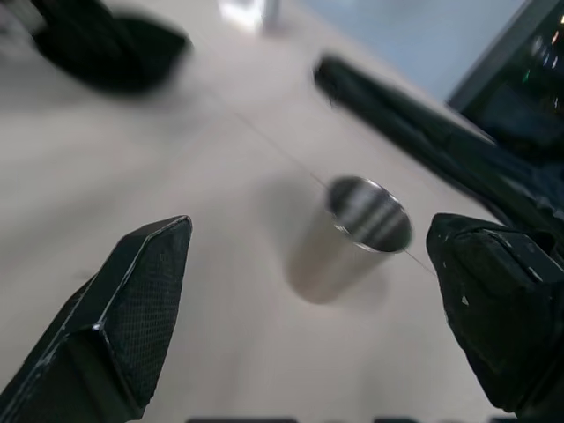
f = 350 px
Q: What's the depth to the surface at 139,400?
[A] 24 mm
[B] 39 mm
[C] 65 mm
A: [C]
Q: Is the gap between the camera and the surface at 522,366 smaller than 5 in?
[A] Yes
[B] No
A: [A]
